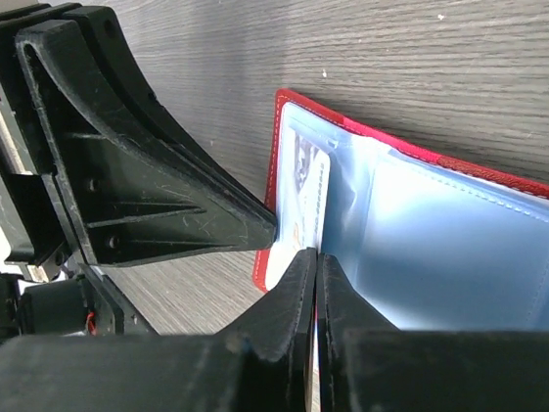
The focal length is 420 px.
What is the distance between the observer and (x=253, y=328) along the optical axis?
0.081 metres

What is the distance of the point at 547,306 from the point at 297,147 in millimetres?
99

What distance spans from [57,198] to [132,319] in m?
0.269

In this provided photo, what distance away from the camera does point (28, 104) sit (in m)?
0.160

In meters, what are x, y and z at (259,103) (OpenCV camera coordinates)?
(-0.007, -0.052, 0.218)

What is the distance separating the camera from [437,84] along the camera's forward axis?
13.4cm

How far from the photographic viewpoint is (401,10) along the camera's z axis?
0.143 m

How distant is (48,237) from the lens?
0.189 m

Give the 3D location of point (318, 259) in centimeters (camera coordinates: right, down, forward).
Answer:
(1.4, 1.7, 13.2)

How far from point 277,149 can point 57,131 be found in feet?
0.288

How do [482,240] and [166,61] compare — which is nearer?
[482,240]

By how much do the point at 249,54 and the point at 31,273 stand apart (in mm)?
141

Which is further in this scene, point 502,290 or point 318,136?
point 318,136

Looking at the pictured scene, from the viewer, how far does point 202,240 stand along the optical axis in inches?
7.69

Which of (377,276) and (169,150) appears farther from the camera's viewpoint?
(169,150)

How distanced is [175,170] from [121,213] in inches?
1.27

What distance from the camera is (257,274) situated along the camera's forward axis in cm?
22.1

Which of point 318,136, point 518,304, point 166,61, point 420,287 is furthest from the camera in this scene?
point 166,61

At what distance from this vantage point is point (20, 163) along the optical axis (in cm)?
16.7

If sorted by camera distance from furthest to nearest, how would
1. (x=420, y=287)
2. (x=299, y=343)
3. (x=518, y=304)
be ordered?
(x=420, y=287), (x=518, y=304), (x=299, y=343)

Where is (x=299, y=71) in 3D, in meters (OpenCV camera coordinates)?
(0.012, -0.060, 0.190)

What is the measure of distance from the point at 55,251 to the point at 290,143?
10.8 centimetres

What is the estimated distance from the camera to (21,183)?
0.579 ft
